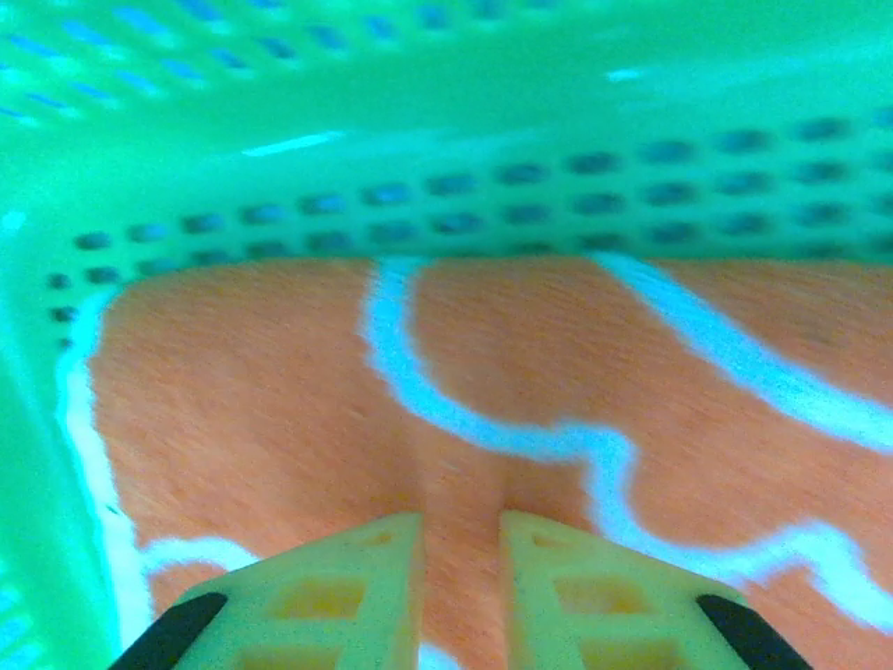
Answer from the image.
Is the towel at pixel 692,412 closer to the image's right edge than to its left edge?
yes
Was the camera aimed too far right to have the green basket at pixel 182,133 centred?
yes
